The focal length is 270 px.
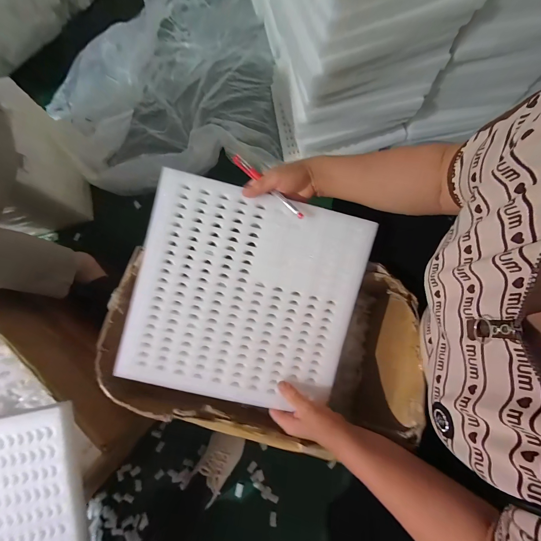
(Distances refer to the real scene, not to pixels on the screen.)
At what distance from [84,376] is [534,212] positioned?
2.620 feet

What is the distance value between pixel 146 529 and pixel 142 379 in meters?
0.58

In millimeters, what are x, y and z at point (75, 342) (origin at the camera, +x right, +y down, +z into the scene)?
(-501, 186, 687)

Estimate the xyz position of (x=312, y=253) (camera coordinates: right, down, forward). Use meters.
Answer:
(0.068, -0.028, 0.431)

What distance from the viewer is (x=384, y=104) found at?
0.73 metres

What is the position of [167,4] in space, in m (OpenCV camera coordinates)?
(-0.437, -1.127, 1.133)

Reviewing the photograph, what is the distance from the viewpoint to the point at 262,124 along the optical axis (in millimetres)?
977

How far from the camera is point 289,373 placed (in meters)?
0.44

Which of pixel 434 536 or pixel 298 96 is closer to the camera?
pixel 434 536

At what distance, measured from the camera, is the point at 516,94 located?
0.80 metres

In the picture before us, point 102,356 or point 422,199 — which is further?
point 102,356

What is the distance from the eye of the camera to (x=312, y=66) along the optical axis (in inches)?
23.33

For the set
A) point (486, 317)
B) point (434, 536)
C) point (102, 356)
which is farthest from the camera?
point (102, 356)

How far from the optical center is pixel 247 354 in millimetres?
432

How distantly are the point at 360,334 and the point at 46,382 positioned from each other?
25.38 inches

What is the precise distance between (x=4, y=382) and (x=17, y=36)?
119.6 cm

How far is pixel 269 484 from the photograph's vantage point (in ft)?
2.36

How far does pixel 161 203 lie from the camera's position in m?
0.41

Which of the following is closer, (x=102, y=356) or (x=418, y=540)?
(x=418, y=540)

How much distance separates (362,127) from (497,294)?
71.9 cm

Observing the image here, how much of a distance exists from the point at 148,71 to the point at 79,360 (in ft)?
3.45

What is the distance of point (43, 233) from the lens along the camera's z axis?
917 millimetres

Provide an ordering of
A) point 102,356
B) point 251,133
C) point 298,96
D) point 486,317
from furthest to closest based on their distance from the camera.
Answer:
point 251,133 → point 298,96 → point 102,356 → point 486,317
